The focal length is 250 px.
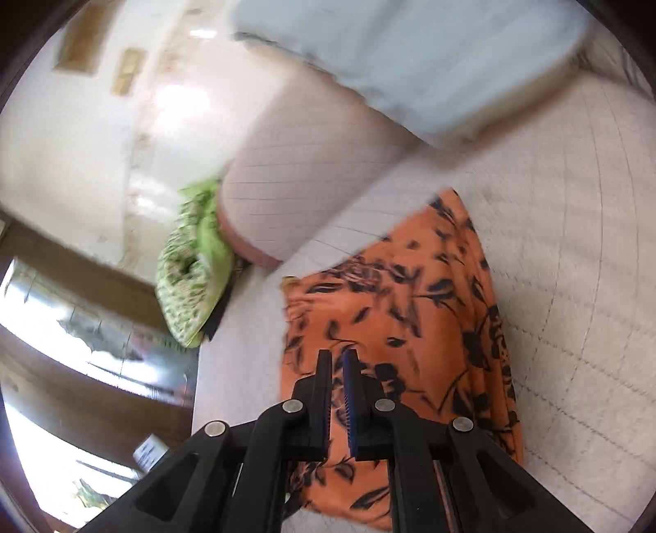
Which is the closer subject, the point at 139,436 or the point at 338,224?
the point at 338,224

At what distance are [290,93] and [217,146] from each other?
0.416 meters

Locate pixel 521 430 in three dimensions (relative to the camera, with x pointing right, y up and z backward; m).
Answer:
(0.124, -0.093, -0.110)

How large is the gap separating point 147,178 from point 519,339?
1.070 meters

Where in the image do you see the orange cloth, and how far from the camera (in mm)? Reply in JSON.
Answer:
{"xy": [394, 328], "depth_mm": 185}

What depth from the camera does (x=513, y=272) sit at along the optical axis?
0.157m

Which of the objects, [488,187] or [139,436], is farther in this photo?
[139,436]

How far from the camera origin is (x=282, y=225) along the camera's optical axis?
0.479m

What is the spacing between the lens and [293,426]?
0.072m

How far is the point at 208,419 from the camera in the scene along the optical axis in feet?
1.942

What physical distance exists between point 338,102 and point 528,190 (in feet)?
0.922

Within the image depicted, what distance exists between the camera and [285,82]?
0.471 meters

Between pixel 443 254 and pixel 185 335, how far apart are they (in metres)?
0.788

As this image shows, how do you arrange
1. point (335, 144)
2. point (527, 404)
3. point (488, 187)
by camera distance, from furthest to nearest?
point (335, 144) > point (488, 187) > point (527, 404)

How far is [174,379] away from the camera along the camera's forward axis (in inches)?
41.23

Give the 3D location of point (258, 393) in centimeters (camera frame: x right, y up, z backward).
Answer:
(-12.8, -18.4, -40.2)

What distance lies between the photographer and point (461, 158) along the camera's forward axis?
0.769 feet

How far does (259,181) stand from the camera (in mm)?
431
